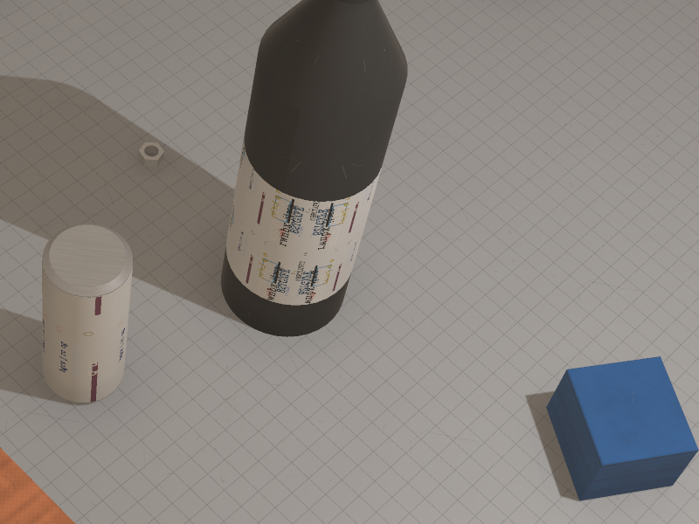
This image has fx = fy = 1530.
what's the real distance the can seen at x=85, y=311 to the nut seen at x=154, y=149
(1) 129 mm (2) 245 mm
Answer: 2
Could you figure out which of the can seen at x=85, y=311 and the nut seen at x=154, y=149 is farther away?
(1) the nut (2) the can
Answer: 1
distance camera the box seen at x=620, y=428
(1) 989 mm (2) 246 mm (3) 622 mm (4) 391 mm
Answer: 1
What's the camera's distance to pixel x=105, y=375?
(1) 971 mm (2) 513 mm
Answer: 1
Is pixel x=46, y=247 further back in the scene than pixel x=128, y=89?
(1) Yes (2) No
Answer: 2
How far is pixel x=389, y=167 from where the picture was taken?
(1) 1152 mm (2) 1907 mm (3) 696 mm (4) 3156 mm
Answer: 1
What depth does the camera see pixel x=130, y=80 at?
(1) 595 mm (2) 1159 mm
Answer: 2
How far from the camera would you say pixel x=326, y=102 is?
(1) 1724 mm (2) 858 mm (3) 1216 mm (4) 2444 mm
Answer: 2
